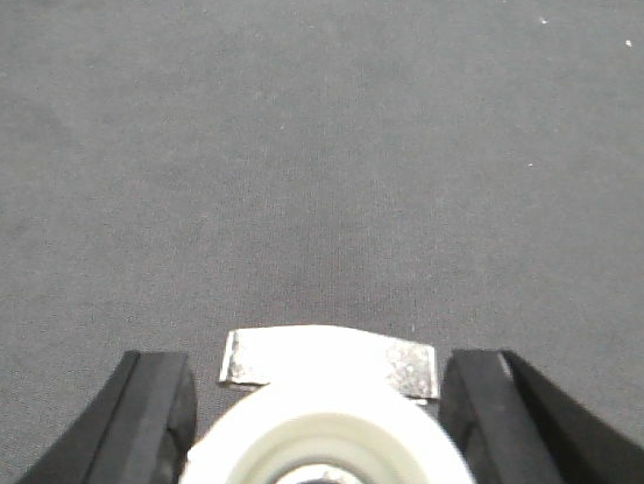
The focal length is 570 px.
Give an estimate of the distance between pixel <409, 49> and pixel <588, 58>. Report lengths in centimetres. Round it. Around 21 cm, point to point.
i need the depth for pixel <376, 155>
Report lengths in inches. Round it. It's 22 in away.
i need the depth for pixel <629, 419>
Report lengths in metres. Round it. About 0.40 m.
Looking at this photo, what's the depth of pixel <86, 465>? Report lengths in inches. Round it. Its depth is about 3 in.
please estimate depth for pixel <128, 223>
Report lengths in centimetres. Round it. Looks like 48 cm.
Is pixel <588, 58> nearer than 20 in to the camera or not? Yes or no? no
